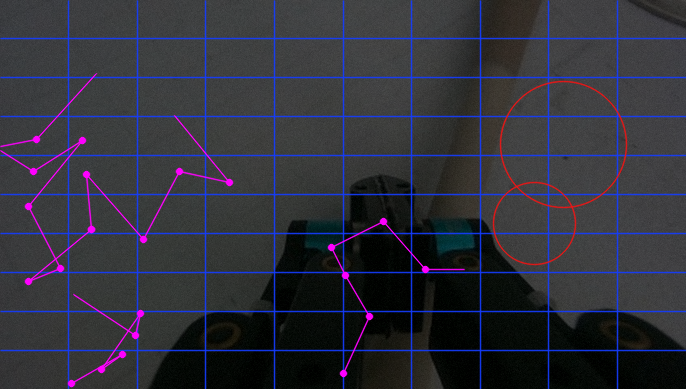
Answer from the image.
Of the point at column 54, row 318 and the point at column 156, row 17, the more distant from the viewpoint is the point at column 156, row 17.
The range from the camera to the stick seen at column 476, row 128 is 11.9 cm.
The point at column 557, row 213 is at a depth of 11.8 cm.
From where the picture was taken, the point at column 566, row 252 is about 11.4 cm away.
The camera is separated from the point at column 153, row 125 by 12.2 cm.
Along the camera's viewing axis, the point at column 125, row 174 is 11.6 cm out.
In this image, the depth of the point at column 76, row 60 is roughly 12.8 cm.
